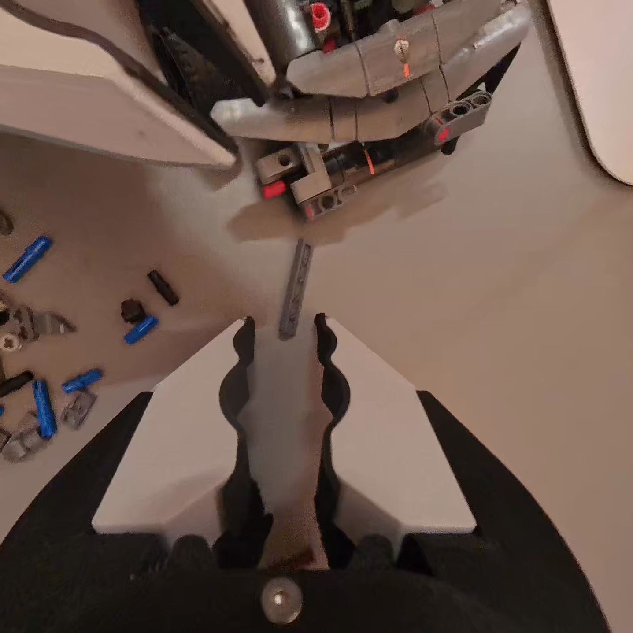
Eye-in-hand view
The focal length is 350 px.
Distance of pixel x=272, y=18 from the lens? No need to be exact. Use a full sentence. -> The distance between the lens and pixel x=272, y=18 is 11 centimeters.
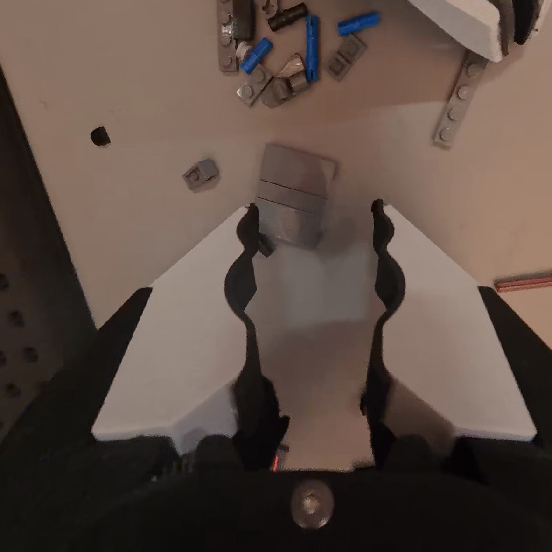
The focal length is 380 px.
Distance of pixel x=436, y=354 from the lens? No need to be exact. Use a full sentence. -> The distance between the lens and pixel x=436, y=354 is 7 centimeters.
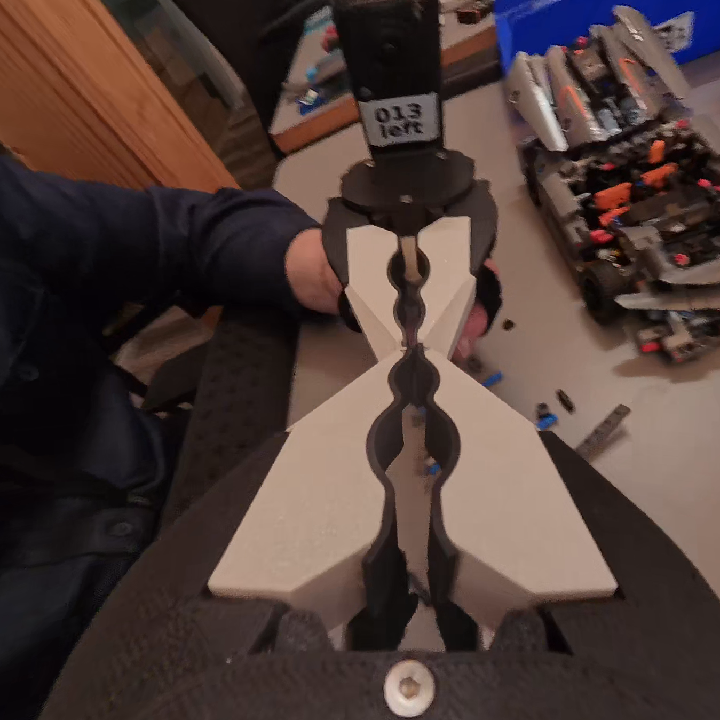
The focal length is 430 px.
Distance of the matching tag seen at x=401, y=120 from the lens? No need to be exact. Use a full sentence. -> The distance between the lens and the matching tag seen at x=401, y=120 is 23 centimeters.
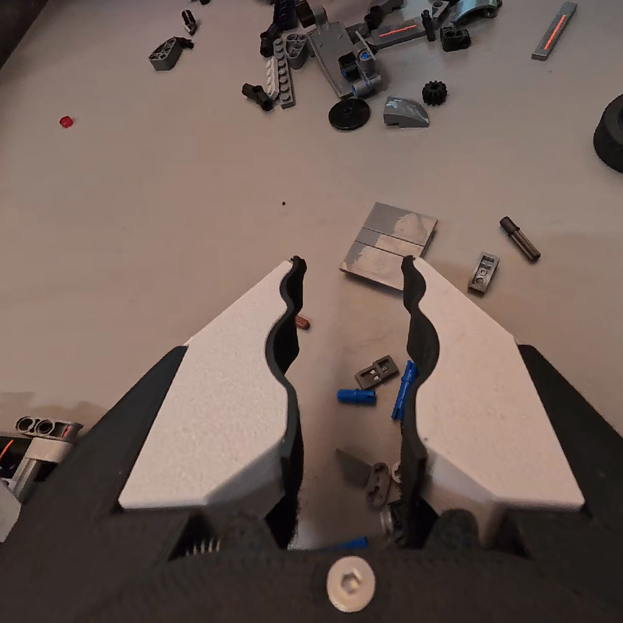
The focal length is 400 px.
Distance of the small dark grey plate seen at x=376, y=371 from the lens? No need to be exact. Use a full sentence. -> The distance between the lens and the small dark grey plate seen at x=376, y=371 is 17 centimeters.
